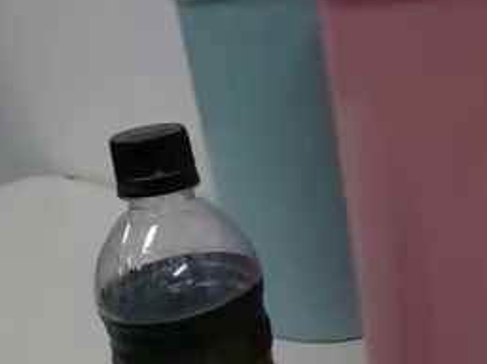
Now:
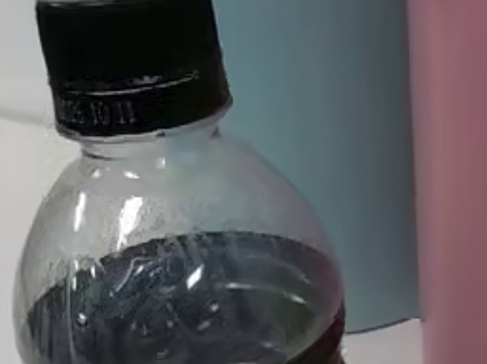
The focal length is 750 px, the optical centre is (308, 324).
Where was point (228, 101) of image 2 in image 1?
[197, 181]
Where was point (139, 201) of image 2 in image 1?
[154, 228]
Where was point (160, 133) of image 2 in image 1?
[164, 196]
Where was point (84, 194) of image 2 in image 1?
[129, 225]
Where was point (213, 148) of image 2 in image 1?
[190, 203]
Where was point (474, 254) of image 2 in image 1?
[370, 272]
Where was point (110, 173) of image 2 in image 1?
[141, 215]
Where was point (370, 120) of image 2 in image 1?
[342, 191]
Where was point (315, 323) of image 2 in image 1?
[240, 289]
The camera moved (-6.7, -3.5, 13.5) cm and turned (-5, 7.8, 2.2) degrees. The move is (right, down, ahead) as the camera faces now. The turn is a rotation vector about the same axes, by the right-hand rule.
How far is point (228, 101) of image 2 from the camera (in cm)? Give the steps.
Match in image 1: (197, 181)
Lens distortion: small
Corrected for the turn = (197, 181) rotated by (5, -7.8, -2.2) degrees = (79, 113)
Disparity in x = 79 - 228 = -149 px
Pixels from centre = 79 - 308 = -229 px
Depth = (focal length * move right - pixels from centre * move ahead) / disparity = (750 * (-6.7) - (-229) * 13.5) / (-149) = (-5025 - (-3091.5)) / (-149) = -1933.5 / (-149) = 13.0 cm
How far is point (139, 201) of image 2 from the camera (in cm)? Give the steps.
Match in image 1: (154, 228)
Lens distortion: small
Corrected for the turn = (154, 228) rotated by (5, -7.8, -2.2) degrees = (35, 164)
Disparity in x = 35 - 139 = -104 px
Pixels from centre = 35 - 308 = -273 px
Depth = (focal length * move right - pixels from centre * move ahead) / disparity = (750 * (-6.7) - (-273) * 13.5) / (-104) = (-5025 - (-3685.5)) / (-104) = -1339.5 / (-104) = 12.9 cm
